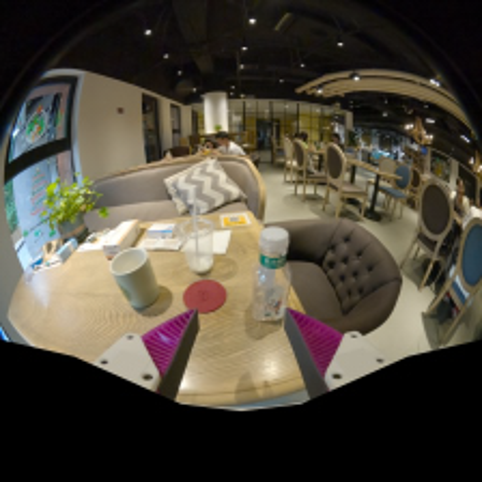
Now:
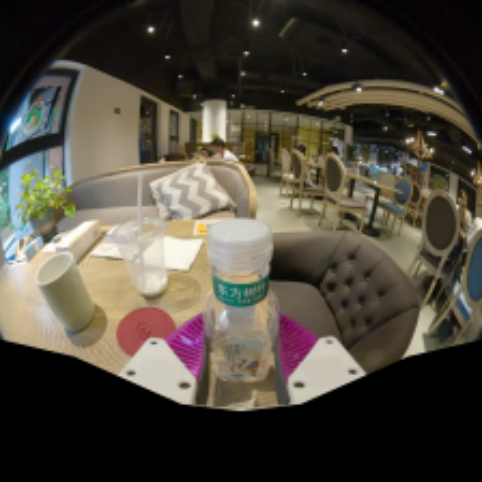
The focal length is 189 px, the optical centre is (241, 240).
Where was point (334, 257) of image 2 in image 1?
[332, 240]
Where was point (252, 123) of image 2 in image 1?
[253, 112]
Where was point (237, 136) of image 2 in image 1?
[239, 125]
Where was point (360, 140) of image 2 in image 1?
[361, 125]
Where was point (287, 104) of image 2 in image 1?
[286, 92]
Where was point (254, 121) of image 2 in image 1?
[255, 110]
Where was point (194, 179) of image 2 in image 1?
[207, 175]
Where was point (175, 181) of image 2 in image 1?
[190, 177]
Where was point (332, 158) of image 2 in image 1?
[332, 147]
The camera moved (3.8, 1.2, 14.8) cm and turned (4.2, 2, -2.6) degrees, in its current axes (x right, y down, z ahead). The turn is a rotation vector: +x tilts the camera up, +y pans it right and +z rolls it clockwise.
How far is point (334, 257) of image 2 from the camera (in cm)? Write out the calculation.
In image 1: (332, 240)
Lens distortion: too large to triangulate
Estimated depth ≈ 62.8 cm
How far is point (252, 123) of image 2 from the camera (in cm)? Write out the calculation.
In image 1: (253, 112)
Lens distortion: too large to triangulate
Estimated depth ≈ 524.4 cm
